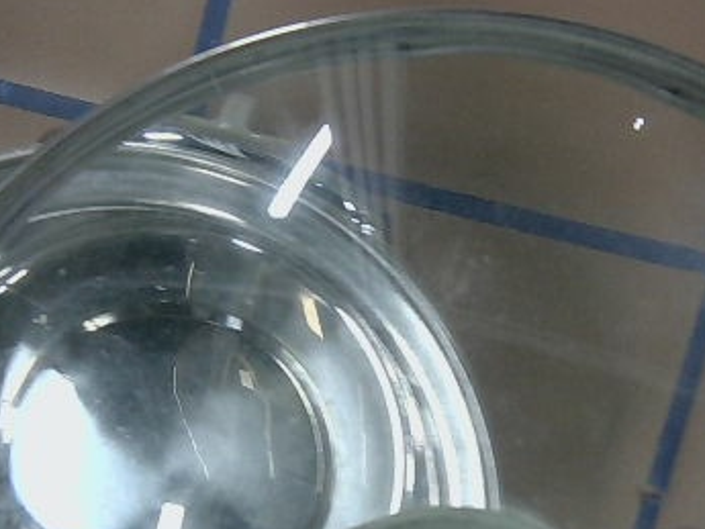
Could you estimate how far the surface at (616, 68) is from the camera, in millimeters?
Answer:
207
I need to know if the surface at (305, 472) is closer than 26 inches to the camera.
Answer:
Yes
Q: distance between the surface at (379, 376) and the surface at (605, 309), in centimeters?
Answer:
16.0
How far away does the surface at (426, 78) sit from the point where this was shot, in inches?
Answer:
16.2
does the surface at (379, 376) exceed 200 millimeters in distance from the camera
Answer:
Yes
